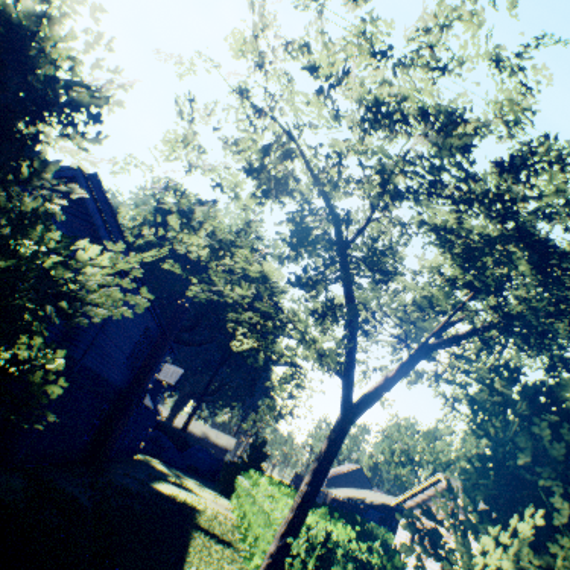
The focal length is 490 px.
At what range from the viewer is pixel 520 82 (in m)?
7.68

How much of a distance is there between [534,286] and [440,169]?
12.7 feet

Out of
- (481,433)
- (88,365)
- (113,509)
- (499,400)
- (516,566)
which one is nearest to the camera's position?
(516,566)

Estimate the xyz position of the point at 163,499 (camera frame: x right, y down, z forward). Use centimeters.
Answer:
(-523, 953, 2288)

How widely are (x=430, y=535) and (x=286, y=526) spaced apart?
747 centimetres

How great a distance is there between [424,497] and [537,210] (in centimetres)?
2419

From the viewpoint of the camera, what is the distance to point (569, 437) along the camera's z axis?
3338 millimetres

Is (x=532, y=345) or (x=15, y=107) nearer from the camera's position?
(x=15, y=107)

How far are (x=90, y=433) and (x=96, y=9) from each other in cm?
2226

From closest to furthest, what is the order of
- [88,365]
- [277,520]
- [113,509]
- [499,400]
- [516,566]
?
[516,566] < [499,400] < [277,520] < [113,509] < [88,365]

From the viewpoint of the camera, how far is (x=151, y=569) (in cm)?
1260

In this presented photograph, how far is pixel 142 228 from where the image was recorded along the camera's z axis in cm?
6042

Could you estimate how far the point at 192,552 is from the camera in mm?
15509

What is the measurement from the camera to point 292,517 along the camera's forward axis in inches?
469

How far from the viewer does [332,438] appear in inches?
492

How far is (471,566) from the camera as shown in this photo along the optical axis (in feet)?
13.6

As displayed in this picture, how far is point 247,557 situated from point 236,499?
15.6 metres

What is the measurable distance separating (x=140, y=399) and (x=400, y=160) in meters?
20.9

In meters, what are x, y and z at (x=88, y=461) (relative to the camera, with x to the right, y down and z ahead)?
(-8.79, 8.08, 24.02)

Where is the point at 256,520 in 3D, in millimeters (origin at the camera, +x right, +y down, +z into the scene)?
(-964, 9003, 19180)

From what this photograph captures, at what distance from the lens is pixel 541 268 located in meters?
9.40

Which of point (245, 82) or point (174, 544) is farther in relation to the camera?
point (174, 544)

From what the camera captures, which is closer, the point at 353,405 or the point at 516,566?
the point at 516,566
